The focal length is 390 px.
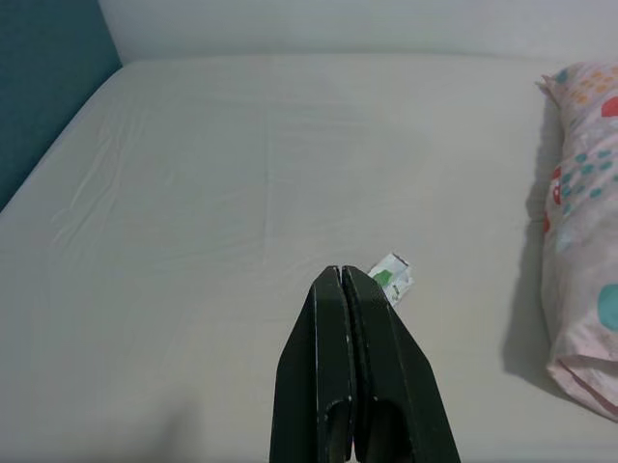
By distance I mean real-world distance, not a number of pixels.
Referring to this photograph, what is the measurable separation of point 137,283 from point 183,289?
0.066 m

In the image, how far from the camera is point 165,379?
1.418 ft

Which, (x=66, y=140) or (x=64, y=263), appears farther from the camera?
(x=66, y=140)

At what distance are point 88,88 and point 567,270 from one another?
0.912m

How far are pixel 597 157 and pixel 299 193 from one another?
0.382 meters

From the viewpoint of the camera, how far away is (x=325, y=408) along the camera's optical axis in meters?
0.065

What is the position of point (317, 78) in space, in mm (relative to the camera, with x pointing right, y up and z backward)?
(17, 315, -828)

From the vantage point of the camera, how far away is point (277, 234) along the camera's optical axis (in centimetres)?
54.7

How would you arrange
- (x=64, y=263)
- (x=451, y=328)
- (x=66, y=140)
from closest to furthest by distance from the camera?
1. (x=451, y=328)
2. (x=64, y=263)
3. (x=66, y=140)

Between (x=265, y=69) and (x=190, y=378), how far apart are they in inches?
26.39

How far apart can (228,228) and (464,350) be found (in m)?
0.341

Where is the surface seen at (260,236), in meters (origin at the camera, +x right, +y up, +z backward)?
(-0.068, -0.012, -0.547)

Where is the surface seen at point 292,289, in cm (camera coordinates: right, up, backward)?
(-2.1, -7.6, -48.8)

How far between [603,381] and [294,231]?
0.367 m

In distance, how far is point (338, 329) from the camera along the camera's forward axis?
0.262 ft

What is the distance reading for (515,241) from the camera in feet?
1.665

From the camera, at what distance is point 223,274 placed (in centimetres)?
51.0

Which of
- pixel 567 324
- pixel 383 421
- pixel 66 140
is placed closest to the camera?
pixel 383 421

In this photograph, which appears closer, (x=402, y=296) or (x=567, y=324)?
(x=567, y=324)

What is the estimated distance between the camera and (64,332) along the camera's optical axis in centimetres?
47.5

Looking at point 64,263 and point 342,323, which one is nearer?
point 342,323

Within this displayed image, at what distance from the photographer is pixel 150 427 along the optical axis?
408 mm

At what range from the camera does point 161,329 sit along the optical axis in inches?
18.43
